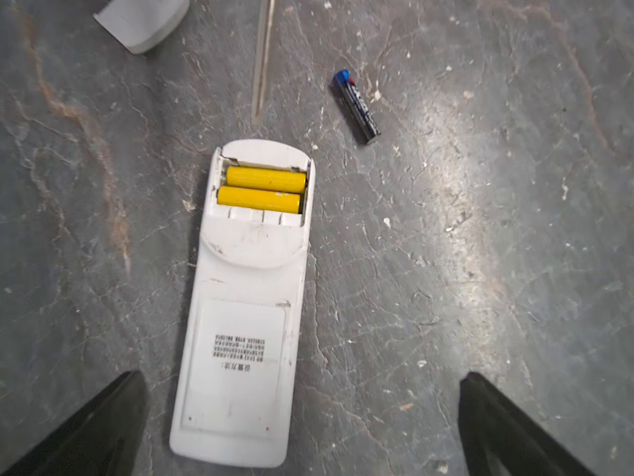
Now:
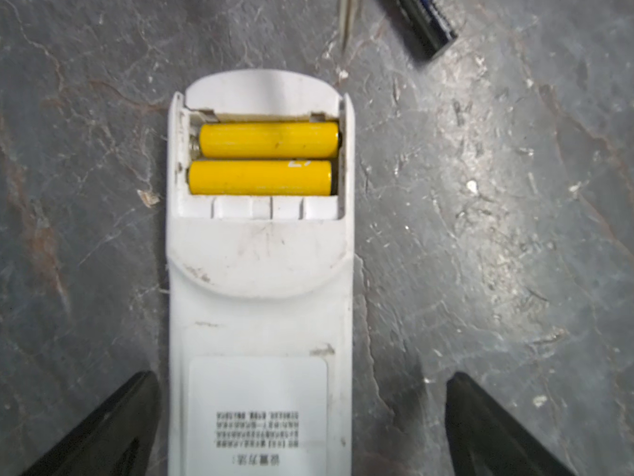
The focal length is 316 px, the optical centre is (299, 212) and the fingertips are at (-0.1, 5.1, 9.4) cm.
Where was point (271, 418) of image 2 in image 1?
[248, 342]
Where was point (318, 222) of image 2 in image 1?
[288, 227]
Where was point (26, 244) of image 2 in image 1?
[109, 225]
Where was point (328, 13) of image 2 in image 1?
[309, 111]
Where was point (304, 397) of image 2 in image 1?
[269, 331]
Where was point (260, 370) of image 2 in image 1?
[245, 311]
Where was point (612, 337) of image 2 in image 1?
[469, 326]
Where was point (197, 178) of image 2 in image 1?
[222, 195]
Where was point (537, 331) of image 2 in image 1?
[422, 316]
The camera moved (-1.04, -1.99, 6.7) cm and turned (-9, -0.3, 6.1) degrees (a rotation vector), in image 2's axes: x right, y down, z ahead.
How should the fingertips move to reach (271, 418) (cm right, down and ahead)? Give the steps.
Match in image 1: (248, 342)
Lens distortion: small
Corrected for the turn = (248, 342) rotated by (9, 0.3, -6.1) degrees = (263, 291)
Disparity in y = 291 - 418 = -127 px
Pixels from centre = 291 - 212 = 79 px
Depth = (focal length · move down - pixels from centre · move ahead) / disparity = (316 · (-1.99) - 79 · 6.7) / (-127) = (-628.84 - 529.3) / (-127) = -1158.14 / (-127) = 9.1 cm
Right of the camera ≈ -0.8 cm
Down from the camera ≈ 5.6 cm
From the fingertips = (right, down, depth) - fingertips = (-0.8, 5.6, 9.1) - (-0.1, 5.1, 9.4) = (-0.7, 0.5, -0.3) cm
Between the fingers? yes
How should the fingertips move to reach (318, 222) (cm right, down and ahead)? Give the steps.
Match in image 1: (288, 227)
Lens distortion: small
Corrected for the turn = (288, 227) rotated by (9, 0.3, -6.1) degrees = (289, 178)
Disparity in y = 178 - 222 = -44 px
Pixels from centre = 178 - 212 = -34 px
Depth = (focal length · move down - pixels from centre · move ahead) / disparity = (316 · (-1.99) - (-34) · 6.7) / (-44) = (-628.84 - (-227.8)) / (-44) = -401.04 / (-44) = 9.1 cm
Right of the camera = (x - centre x) · depth / focal length = (318 - 299) · 9.1 / 316 = 0.5 cm
Down from the camera = (y - centre y) · depth / focal length = (222 - 212) · 9.1 / 316 = 0.3 cm
From the fingertips = (right, down, depth) - fingertips = (0.5, 0.3, 9.1) - (-0.1, 5.1, 9.4) = (0.6, -4.8, -0.3) cm
Between the fingers? no
